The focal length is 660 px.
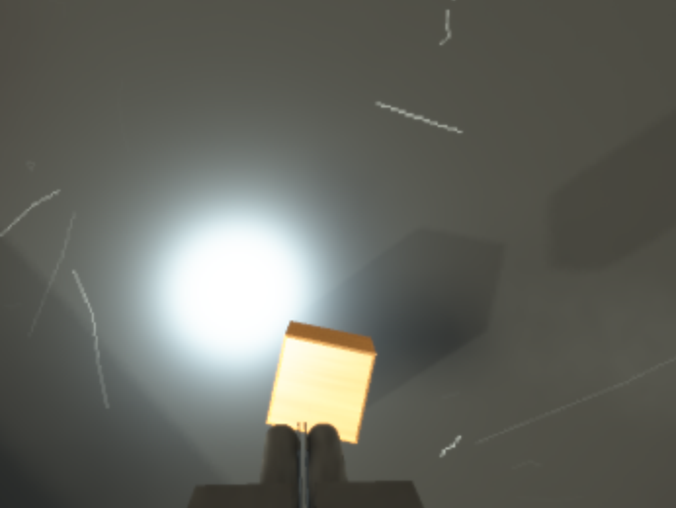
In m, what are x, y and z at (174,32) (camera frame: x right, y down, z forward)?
(-0.053, -0.072, 0.207)

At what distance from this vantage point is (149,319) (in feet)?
0.70

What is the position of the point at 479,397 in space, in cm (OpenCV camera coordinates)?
(4.5, 4.5, 21.5)

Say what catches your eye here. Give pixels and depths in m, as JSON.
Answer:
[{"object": "cube", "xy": [323, 380], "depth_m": 0.187}]

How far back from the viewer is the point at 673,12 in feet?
0.68

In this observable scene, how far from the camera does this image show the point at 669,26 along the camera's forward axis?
0.685ft

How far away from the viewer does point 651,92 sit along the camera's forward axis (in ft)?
0.69

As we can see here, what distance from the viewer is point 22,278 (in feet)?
0.69

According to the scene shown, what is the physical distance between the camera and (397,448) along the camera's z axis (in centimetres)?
21.5

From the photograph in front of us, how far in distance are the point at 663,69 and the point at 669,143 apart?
0.075 feet

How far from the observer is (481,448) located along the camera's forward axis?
0.21m

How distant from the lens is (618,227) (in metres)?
0.21
